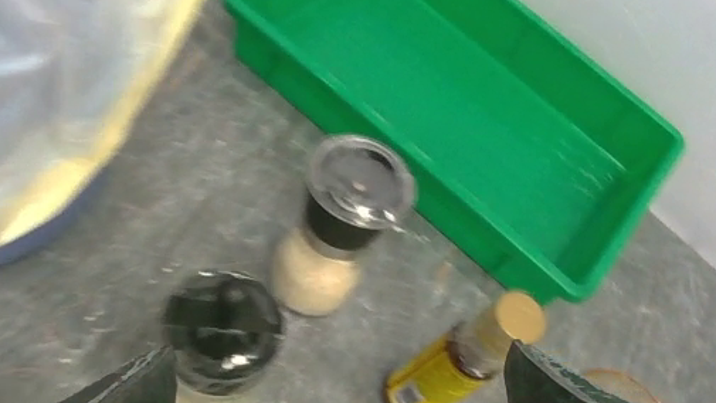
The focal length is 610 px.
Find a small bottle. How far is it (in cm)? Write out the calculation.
Pixel: (454, 366)
Edges: (447, 333), (484, 384)
Size in pixels = sqrt((484 - 447)**2 + (384 - 333)**2) = 63 px
Real size ~ 3.5 cm
Distance from the camera = focal length * real size / size in pixels = 610 * 3.5 / 63 = 33.9 cm
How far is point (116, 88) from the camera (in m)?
0.292
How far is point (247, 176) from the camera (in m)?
0.482
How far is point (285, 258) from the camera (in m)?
0.412
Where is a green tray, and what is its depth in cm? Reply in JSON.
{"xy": [383, 34], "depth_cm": 59.7}
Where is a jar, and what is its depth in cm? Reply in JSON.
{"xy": [221, 318], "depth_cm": 30.4}
